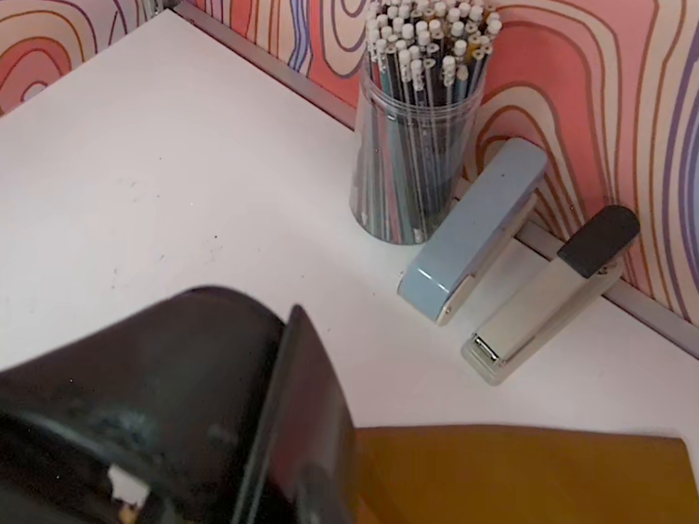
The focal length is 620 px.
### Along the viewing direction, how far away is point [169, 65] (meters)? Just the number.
0.636

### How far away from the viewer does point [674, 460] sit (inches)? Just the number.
18.5

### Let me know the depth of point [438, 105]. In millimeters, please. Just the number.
419

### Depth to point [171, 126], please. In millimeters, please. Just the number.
592

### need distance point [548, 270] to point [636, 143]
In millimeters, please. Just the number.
105

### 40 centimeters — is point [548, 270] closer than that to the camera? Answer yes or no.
No

